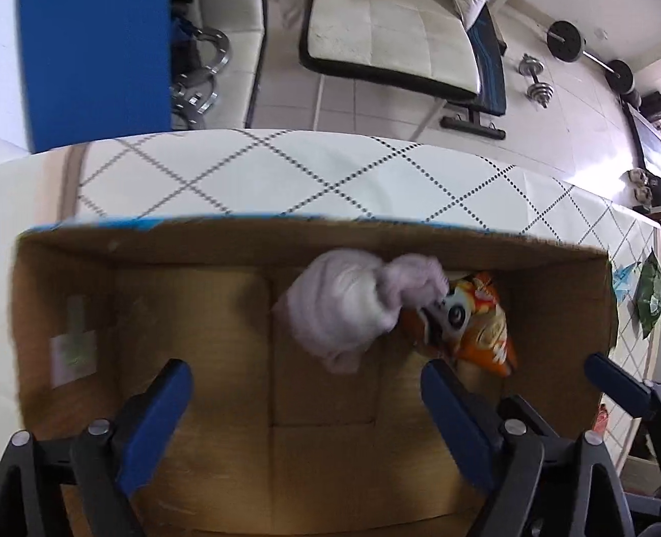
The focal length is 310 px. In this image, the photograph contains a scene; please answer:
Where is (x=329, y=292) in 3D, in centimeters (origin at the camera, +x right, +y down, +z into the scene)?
(0.0, 0.9, 12.5)

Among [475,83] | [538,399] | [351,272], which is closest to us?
[351,272]

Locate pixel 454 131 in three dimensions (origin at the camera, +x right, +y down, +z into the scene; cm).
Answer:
(47.7, -51.4, 103.6)

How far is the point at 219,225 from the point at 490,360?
0.17m

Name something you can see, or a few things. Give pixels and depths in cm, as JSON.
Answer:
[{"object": "brown cardboard box", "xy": [63, 293], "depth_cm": 12.8}, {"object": "rolled lilac cloth", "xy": [343, 304], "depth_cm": 12.3}]

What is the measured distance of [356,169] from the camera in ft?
0.73

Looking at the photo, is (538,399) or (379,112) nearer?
(538,399)

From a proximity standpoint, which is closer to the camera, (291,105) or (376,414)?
(376,414)

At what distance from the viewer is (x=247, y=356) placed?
202mm

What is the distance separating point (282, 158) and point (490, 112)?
1129mm

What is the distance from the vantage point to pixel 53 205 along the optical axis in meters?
0.18

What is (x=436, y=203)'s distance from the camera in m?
0.23

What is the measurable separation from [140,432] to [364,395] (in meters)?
0.17

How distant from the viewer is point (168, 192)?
200mm

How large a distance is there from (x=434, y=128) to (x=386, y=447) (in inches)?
42.72

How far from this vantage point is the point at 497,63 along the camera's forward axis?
93.2cm

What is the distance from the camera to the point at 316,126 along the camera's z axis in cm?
88.2

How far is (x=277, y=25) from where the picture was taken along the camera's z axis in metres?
0.78
